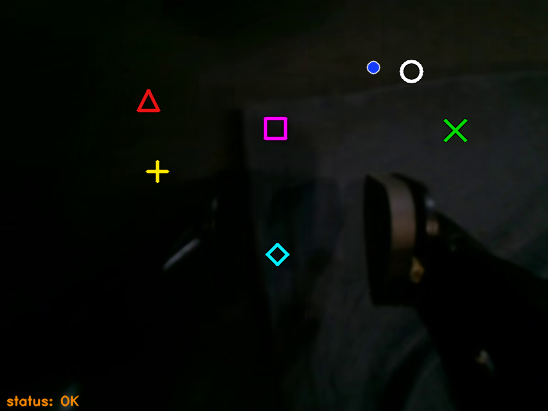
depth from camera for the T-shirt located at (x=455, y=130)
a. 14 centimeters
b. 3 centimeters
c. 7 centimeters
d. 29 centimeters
a
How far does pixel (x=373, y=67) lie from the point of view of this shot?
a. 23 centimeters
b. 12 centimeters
b
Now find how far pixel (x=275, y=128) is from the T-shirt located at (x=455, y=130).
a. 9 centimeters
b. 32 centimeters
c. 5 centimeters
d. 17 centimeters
a
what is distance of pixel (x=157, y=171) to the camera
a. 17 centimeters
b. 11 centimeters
b
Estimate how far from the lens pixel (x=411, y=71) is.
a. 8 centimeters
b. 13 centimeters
b
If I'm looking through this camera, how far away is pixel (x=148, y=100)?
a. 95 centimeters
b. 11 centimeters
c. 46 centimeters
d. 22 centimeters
b
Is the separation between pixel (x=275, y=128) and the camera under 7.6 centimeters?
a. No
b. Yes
a
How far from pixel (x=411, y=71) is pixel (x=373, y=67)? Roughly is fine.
2 centimeters
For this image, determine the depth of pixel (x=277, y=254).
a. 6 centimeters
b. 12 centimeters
b
